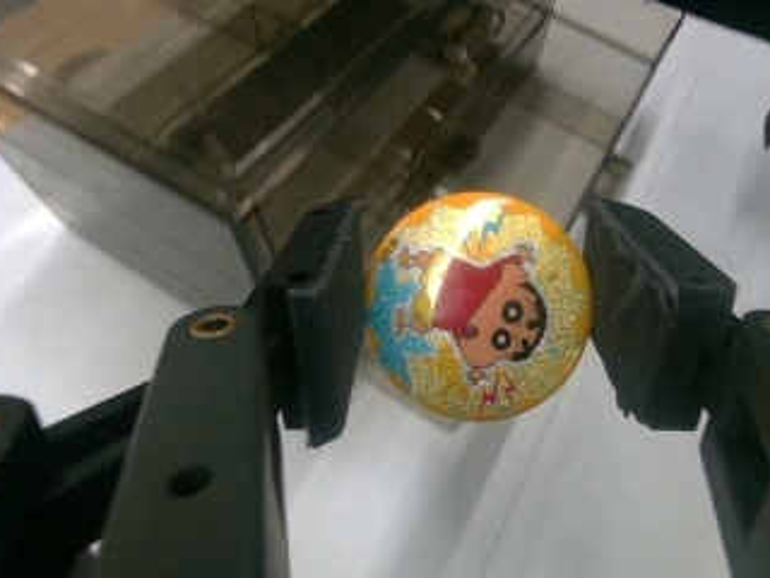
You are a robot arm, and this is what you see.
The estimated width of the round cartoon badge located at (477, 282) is 4.0 centimeters.
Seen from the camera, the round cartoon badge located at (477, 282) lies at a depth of 9.0 centimeters.
